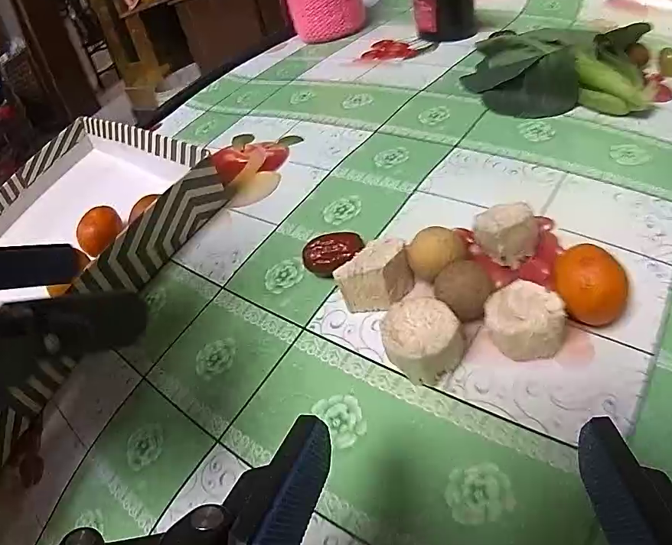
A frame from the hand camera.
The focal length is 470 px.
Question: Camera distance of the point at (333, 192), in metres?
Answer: about 0.263 m

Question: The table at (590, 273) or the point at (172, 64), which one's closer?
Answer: the table at (590, 273)

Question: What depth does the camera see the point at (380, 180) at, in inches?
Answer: about 10.2 in

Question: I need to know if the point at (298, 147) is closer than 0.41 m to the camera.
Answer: yes

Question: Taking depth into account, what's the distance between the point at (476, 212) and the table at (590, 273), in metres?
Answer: about 0.082 m

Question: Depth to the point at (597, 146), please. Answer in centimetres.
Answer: about 23.3 cm

